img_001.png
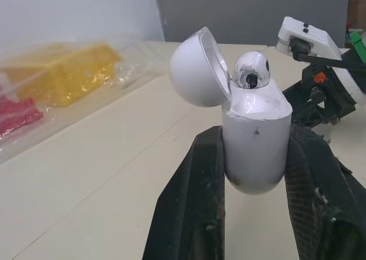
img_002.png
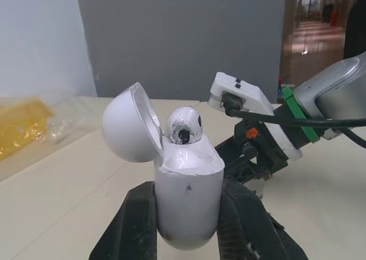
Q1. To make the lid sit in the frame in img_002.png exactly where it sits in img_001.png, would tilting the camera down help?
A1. yes

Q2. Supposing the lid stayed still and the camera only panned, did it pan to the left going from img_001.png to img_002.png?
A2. no

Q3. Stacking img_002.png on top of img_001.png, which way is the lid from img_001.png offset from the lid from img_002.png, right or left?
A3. right

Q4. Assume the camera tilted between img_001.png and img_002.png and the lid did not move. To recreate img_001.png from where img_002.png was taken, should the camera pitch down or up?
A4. down

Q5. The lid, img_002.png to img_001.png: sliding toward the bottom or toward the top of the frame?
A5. toward the top

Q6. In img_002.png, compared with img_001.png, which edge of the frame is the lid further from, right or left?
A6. right

